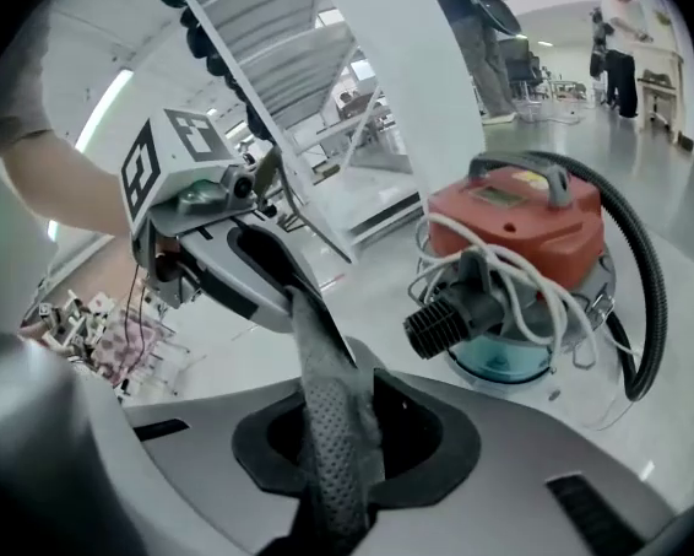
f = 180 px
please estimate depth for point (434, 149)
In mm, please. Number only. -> 525
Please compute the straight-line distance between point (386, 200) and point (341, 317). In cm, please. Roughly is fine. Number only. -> 64
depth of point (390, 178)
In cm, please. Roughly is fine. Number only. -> 115
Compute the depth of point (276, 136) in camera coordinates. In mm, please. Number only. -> 586
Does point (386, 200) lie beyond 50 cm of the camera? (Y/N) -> Y
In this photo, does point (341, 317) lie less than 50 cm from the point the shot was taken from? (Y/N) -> N
